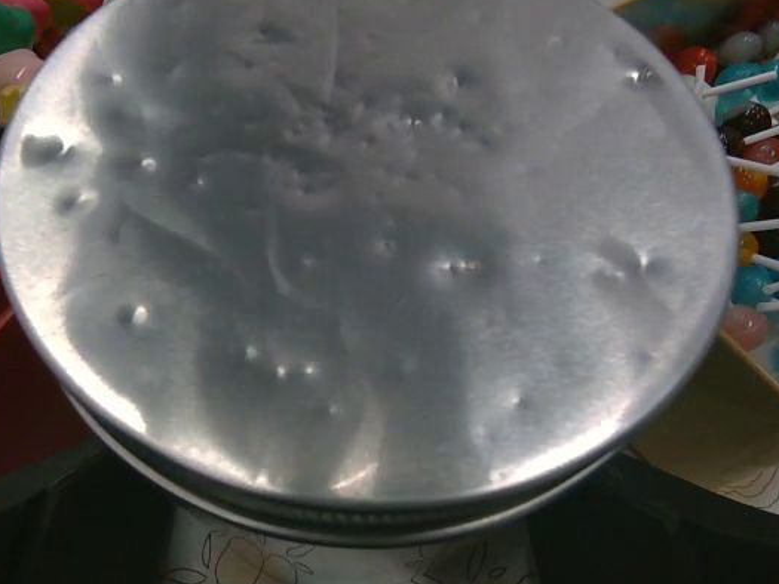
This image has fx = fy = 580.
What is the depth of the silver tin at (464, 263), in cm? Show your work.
Actual span ≈ 7.4 cm
Edges: (2, 263), (733, 263)
Span in the image = 733 - 2 = 731 px
Distance = focal length × actual span / span in the image = 580 × 7.4 / 731 = 5.9 cm
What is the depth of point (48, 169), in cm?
6.3
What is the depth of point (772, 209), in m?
0.176
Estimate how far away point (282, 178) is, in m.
0.064
